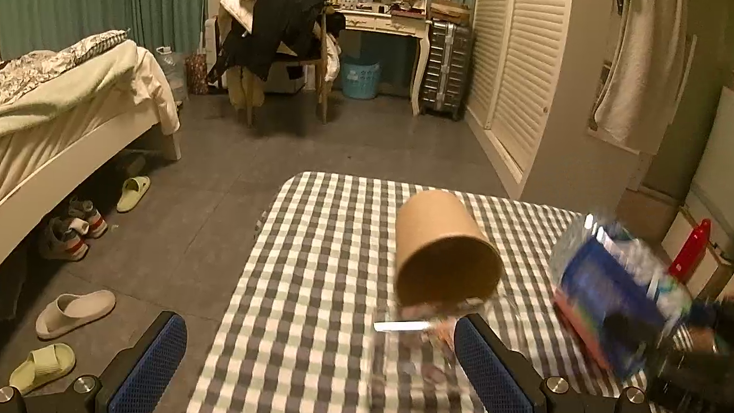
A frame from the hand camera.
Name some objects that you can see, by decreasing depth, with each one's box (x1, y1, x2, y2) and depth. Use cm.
blue basket: [341, 60, 381, 100]; 232.9 cm
silver suitcase: [420, 20, 473, 120]; 204.6 cm
wooden chair: [237, 7, 333, 127]; 180.0 cm
beige slipper: [116, 176, 151, 213]; 127.4 cm
sneaker: [68, 197, 109, 238]; 99.2 cm
sneaker: [38, 218, 89, 261]; 89.4 cm
beige slipper: [36, 290, 116, 340]; 74.0 cm
brown cardboard tube: [395, 190, 503, 307]; 26.0 cm

